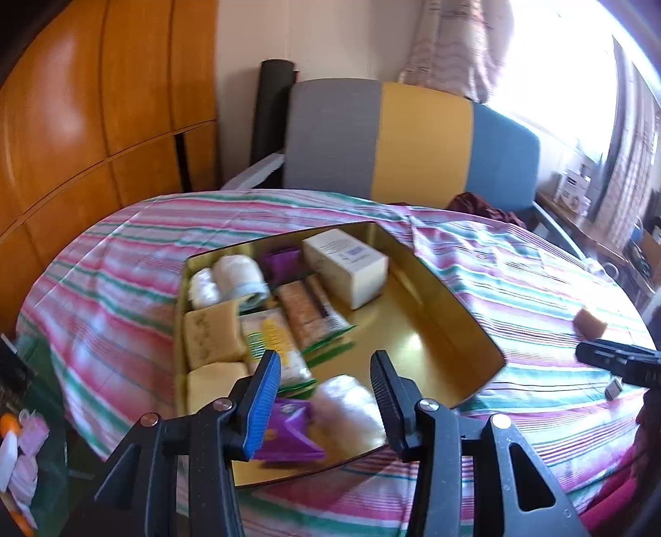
I'd like the distance from the camera to the surface at [379, 163]. Answer in mm. A rough figure will do.
Answer:
The image puts the surface at [379, 163] at a depth of 891 mm.
What's the length of the vector from the surface at [227, 284] to the surface at [188, 372] in mm? A rough figure will do.
Answer:
Between the surface at [227, 284] and the surface at [188, 372], the distance is 111 mm.
So how far away from us is the surface at [188, 372] in this picture in mm? A rough figure will do.
Answer:
The distance between the lens and the surface at [188, 372] is 199 mm.
What's the depth of the surface at [170, 142] in this frame in mm? A rough figure will do.
Answer:
The surface at [170, 142] appears at a camera distance of 826 mm.
How much greater is the camera distance to the surface at [279, 127] than to the surface at [335, 411] in mm? A rough figure will do.
Answer:
The difference in camera distance, the surface at [279, 127] minus the surface at [335, 411], is 780 mm.
distance from the surface at [354, 158] to the surface at [335, 411] in mm? A rough figure will do.
Answer:
Taking depth into account, the surface at [354, 158] and the surface at [335, 411] are 952 mm apart.
Tell me how far into the scene the surface at [354, 158] sits, measured from the camera. Answer in mm. A rough figure will do.
Answer:
The depth of the surface at [354, 158] is 903 mm.
I'd like the distance from the camera to the surface at [227, 284]. Answer in mm. A rough figure will do.
Answer:
In this image, the depth of the surface at [227, 284] is roughly 273 mm.
